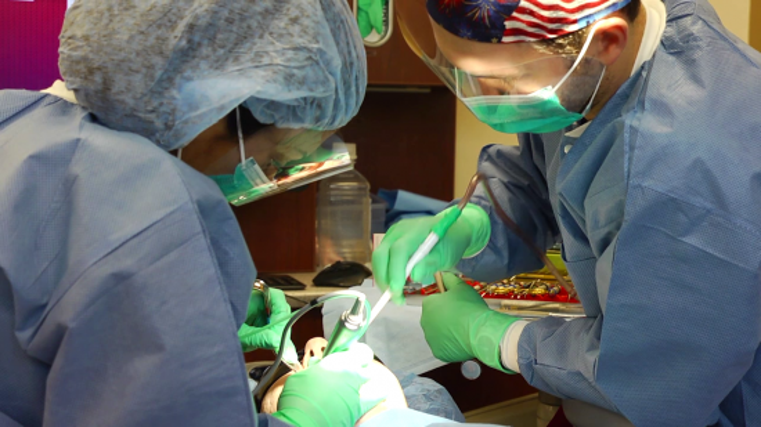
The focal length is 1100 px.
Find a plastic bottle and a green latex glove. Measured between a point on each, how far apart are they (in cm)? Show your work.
Plastic bottle: pixel (343, 217), depth ≈ 204.7 cm
Green latex glove: pixel (437, 257), depth ≈ 153.2 cm
Difference across the image ≈ 15.8 cm
Depth difference = 204.7 - 153.2 = 51.5 cm
Distance = √(difference across the image² + depth difference²) = √(15.8² + 51.5²) = 53.9 cm
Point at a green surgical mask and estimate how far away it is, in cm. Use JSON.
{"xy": [533, 105], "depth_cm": 129.2}
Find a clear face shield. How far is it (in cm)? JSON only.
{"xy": [270, 159], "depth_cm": 117.4}
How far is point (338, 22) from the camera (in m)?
1.145
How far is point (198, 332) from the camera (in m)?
1.026
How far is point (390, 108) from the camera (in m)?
2.191
